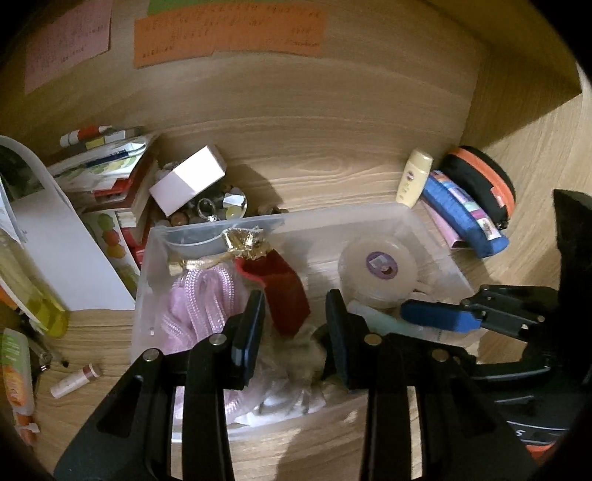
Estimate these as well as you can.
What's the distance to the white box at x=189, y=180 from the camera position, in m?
0.185 m

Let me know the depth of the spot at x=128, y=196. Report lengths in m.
0.139 m

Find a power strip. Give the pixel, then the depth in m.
There isn't a power strip in this view.

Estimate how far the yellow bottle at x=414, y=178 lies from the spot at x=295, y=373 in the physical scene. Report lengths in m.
0.316 m

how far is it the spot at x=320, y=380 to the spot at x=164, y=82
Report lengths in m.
0.295 m

